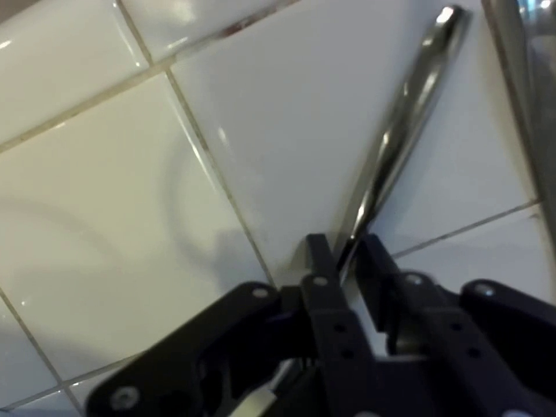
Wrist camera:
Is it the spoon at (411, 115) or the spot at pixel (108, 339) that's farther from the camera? the spot at pixel (108, 339)
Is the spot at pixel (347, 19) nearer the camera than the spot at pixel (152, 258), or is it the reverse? the spot at pixel (347, 19)
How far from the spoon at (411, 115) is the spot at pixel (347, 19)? 42 mm
